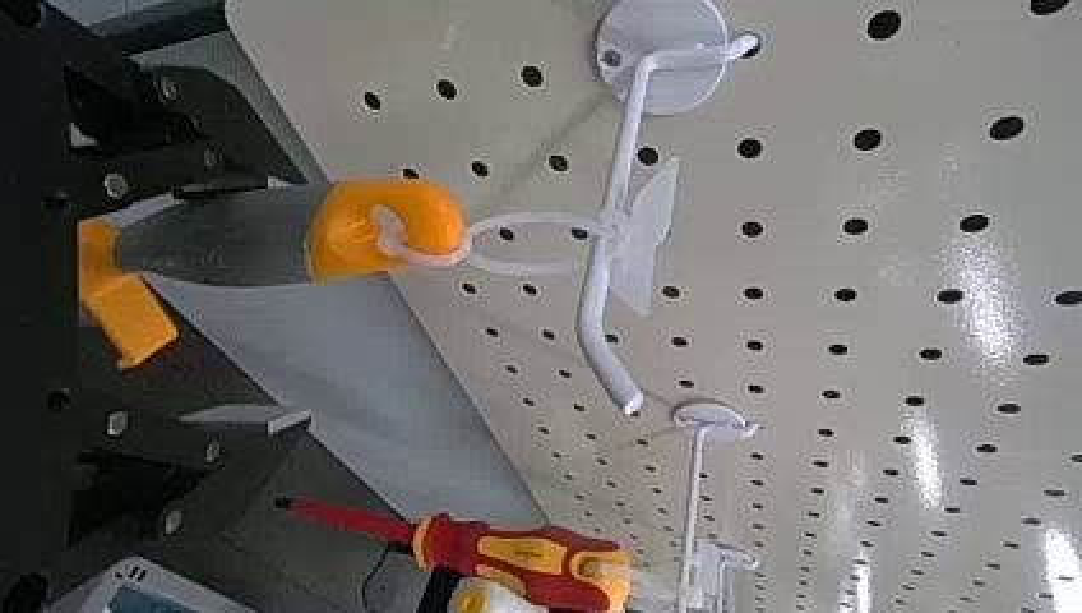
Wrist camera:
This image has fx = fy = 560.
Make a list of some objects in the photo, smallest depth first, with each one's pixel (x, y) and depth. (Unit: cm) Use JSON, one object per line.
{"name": "white metal hook", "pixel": [618, 384], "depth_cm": 8.1}
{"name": "white pegboard", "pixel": [871, 256], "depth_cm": 16.8}
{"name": "white metal hook", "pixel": [708, 420], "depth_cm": 25.7}
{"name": "white metal hook", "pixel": [731, 558], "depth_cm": 37.7}

